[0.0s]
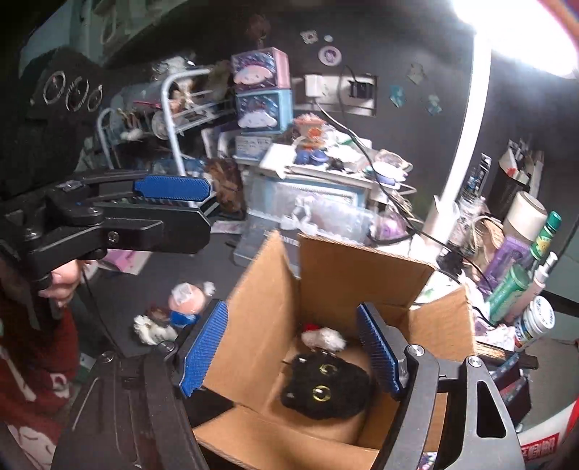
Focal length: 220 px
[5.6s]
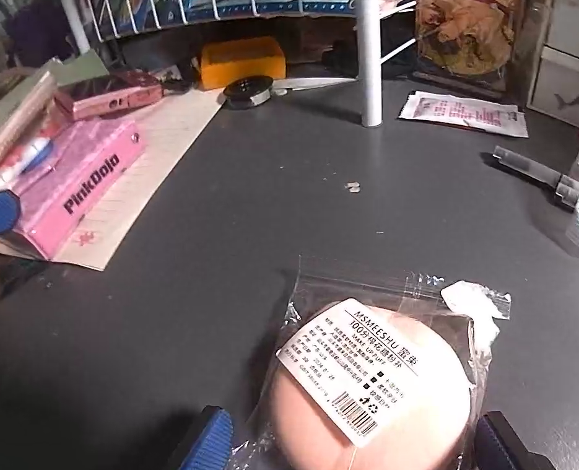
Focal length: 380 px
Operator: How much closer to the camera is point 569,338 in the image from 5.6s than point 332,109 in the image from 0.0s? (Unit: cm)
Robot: 33.2 centimetres
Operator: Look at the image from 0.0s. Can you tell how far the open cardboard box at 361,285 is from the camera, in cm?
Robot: About 21.7 centimetres
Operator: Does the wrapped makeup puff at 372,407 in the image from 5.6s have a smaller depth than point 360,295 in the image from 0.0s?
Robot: Yes
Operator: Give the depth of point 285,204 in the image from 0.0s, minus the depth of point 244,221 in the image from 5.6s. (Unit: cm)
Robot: 20.6 centimetres
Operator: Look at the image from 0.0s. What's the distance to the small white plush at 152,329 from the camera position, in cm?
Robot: About 28.6 centimetres
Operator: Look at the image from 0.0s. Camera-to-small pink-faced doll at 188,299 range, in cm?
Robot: About 34.6 centimetres
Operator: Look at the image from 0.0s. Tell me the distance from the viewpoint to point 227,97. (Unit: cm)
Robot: About 46.8 centimetres
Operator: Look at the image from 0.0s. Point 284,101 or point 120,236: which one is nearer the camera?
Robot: Point 120,236
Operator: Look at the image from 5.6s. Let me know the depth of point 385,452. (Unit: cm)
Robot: About 9.1 centimetres
